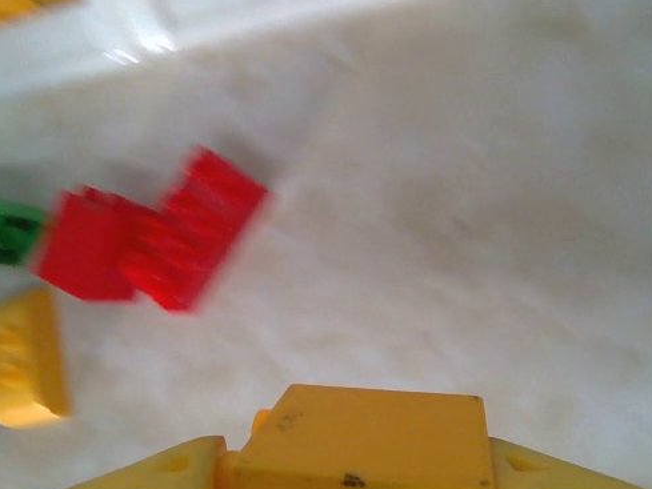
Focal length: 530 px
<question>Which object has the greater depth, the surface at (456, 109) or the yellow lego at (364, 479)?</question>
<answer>surface at (456, 109)</answer>
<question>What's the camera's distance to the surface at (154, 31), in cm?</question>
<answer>20.6</answer>
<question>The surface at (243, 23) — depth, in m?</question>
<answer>0.200</answer>
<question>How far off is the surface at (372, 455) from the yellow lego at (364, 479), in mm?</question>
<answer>6</answer>
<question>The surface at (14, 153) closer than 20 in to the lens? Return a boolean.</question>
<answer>true</answer>
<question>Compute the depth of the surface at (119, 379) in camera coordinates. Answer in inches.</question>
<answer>9.4</answer>
